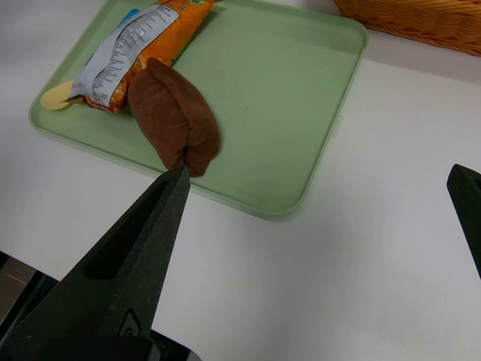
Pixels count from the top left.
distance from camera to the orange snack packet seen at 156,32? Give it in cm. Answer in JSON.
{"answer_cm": 39.5}
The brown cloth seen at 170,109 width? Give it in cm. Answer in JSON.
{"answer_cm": 7.1}
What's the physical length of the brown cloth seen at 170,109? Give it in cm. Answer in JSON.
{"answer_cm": 12.3}
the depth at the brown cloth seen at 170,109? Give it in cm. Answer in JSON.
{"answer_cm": 33.1}
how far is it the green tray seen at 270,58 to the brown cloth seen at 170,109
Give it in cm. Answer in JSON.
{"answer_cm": 15.4}
